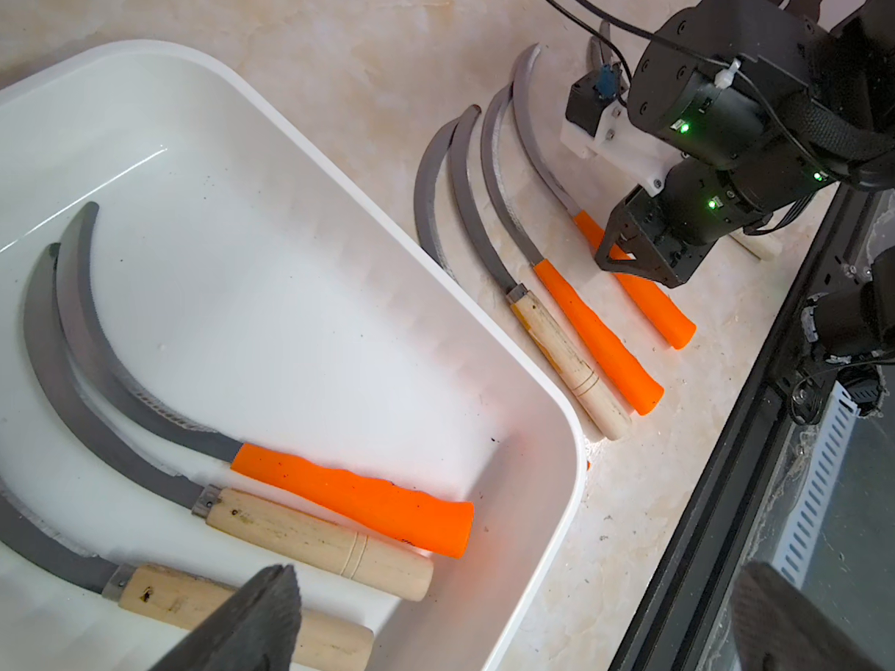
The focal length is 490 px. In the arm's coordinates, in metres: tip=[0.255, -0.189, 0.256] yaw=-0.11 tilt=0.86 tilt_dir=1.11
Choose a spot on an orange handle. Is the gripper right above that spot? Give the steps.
Orange handle: pixel (409, 515)
Where the gripper would land: (368, 523)
Offset right in the picture ≈ 0.024 m
Offset up in the picture ≈ 0.004 m
Picture right, in the arm's axes = (cos(yaw), sin(yaw)) = (cos(-0.11), sin(-0.11)) = (0.994, -0.110)
Picture up, in the arm's axes = (-sin(yaw), cos(yaw)) = (0.110, 0.994)
Move = offset right × picture right + offset up × picture up = 0.024 × (0.994, -0.110) + 0.004 × (0.110, 0.994) = (0.024, 0.001) m
New position = tip + move = (0.255, -0.189) + (0.024, 0.001) = (0.279, -0.188) m
Length of the move = √(0.024² + 0.001²) = 0.024 m
Lined up (within 0.02 m)? 0.024 ≥ 0.02, so no
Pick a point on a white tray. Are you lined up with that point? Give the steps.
White tray: pixel (286, 320)
Where the gripper would land: (368, 523)
Offset right in the picture ≈ -0.060 m
Offset up in the picture ≈ 0.115 m
Picture right, in the arm's axes = (cos(yaw), sin(yaw)) = (cos(-0.11), sin(-0.11)) = (0.994, -0.110)
Picture up, in the arm's axes = (-sin(yaw), cos(yaw)) = (0.110, 0.994)
Move = offset right × picture right + offset up × picture up = -0.060 × (0.994, -0.110) + 0.115 × (0.110, 0.994) = (-0.047, 0.121) m
New position = tip + move = (0.255, -0.189) + (-0.047, 0.121) = (0.208, -0.068) m
Length of the move = √((-0.047)² + 0.121²) = 0.130 m
Lined up (within 0.02 m)? 0.130 ≥ 0.02, so no
